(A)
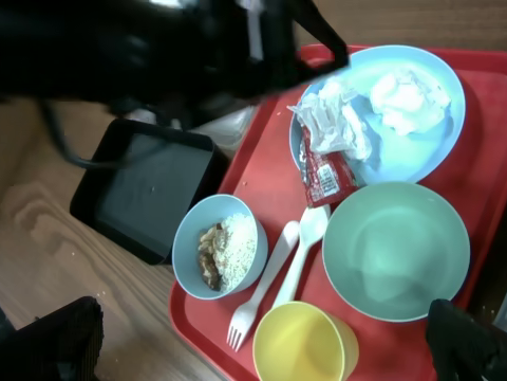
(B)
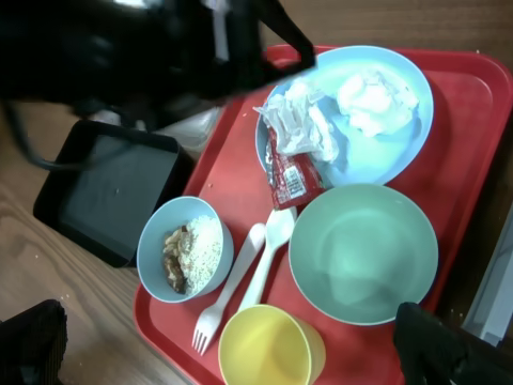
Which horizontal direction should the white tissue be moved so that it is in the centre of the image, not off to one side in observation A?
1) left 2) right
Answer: 1
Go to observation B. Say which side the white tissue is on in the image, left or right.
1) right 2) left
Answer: 1
